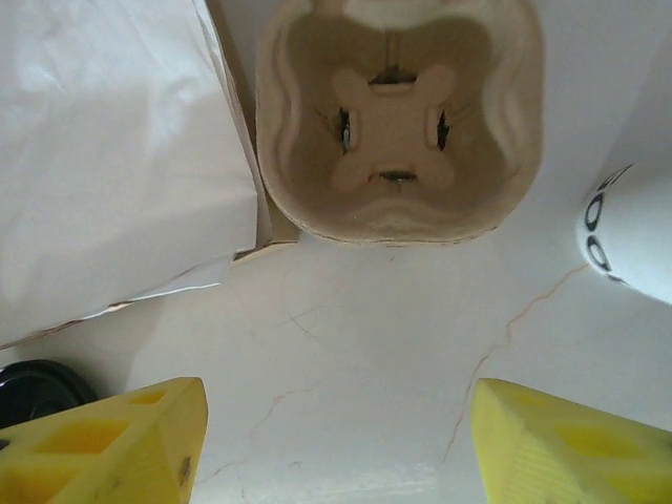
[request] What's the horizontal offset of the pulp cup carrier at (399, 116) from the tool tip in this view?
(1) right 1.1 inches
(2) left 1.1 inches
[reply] (1)
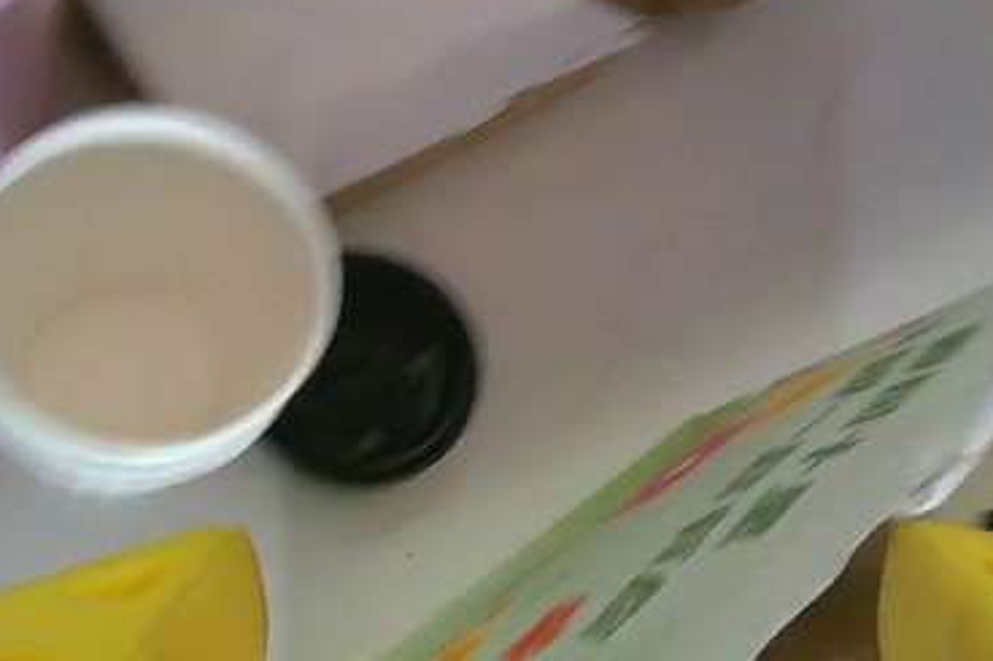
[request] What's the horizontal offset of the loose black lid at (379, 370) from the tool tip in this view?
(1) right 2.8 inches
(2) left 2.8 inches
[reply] (2)
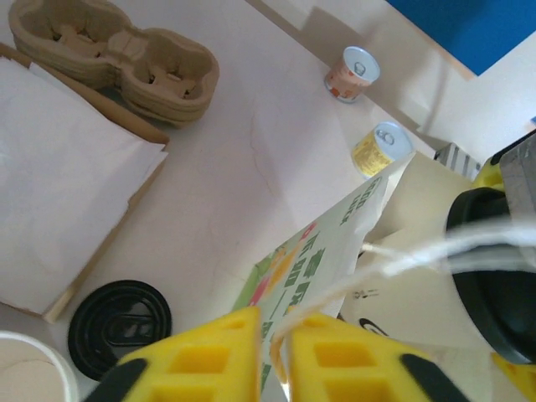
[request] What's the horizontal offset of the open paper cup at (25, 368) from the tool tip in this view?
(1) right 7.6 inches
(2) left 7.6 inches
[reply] (2)
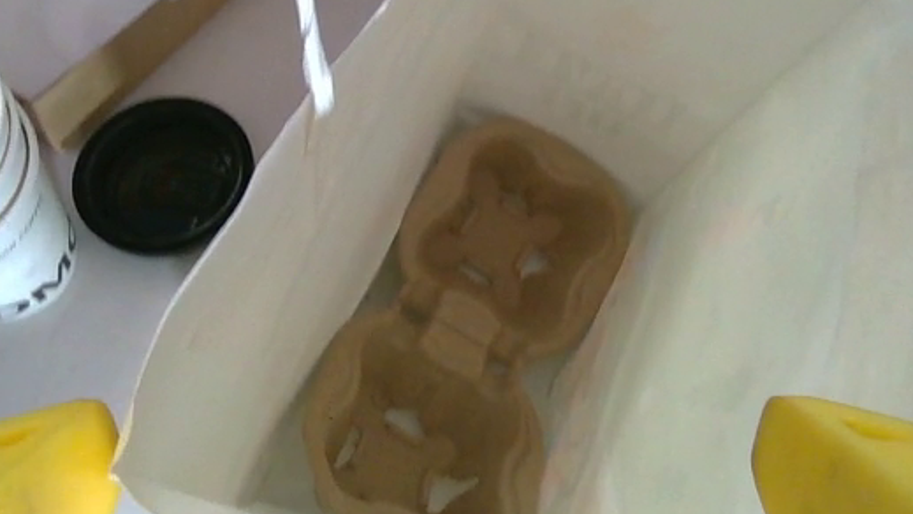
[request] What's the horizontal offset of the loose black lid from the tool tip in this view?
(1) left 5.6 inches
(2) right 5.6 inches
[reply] (1)
